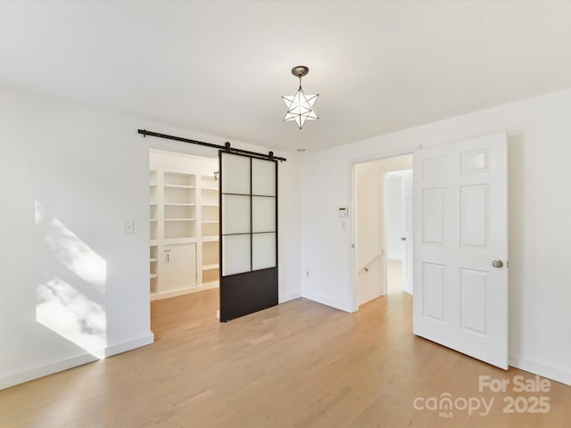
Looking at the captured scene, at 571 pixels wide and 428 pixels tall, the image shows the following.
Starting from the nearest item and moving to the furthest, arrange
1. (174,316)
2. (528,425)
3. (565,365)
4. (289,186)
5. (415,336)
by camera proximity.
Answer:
(528,425) → (565,365) → (415,336) → (174,316) → (289,186)

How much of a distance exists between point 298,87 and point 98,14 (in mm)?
1311

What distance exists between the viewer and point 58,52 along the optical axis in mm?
1643

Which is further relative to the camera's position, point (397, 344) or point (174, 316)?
point (174, 316)

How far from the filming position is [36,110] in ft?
7.38

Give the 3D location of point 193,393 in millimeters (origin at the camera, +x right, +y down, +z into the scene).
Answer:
(-729, 1418, 2027)

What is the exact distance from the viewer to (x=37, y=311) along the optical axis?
7.32ft

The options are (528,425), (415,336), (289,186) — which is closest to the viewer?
(528,425)

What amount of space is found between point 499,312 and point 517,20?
7.41 feet

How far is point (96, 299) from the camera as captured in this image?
2527 millimetres

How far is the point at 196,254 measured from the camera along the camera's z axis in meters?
4.81

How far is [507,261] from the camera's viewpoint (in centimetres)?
229

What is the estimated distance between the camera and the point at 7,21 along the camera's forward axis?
4.53 feet

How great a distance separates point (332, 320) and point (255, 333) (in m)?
1.05

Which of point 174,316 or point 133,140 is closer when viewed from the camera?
point 133,140

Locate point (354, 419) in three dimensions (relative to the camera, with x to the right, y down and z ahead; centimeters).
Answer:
(47, 141, 176)

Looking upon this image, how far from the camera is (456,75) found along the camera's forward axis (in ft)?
6.27

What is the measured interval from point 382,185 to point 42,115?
4388mm

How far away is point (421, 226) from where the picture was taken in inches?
115

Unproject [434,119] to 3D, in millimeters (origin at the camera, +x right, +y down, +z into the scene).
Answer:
(1610, -1030, 2785)

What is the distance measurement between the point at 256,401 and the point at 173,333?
1.60 metres

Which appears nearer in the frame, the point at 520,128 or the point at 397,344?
the point at 520,128

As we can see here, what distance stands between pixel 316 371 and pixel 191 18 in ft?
9.01
